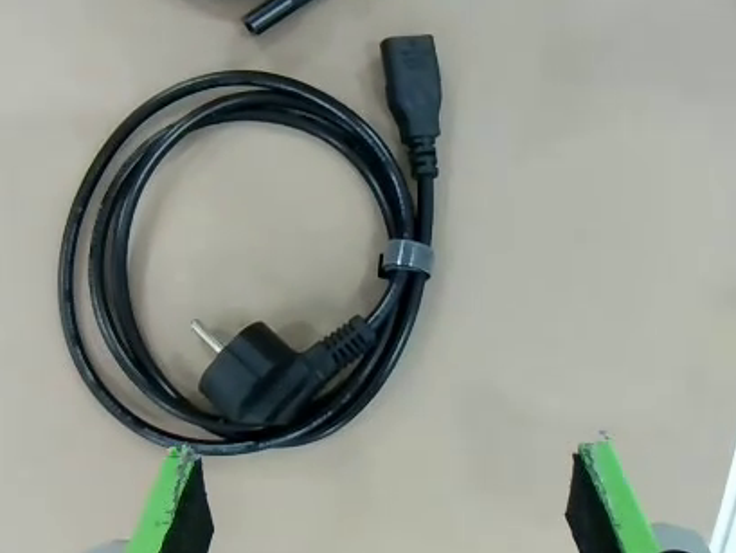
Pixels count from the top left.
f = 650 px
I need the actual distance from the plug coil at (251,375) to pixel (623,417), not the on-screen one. About 17.2 centimetres.
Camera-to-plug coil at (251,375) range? About 23.6 centimetres.
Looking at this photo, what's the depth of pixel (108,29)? About 26.7 centimetres.
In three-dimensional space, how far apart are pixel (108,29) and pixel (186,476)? About 22.2 centimetres.
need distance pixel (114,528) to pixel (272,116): About 19.4 centimetres.
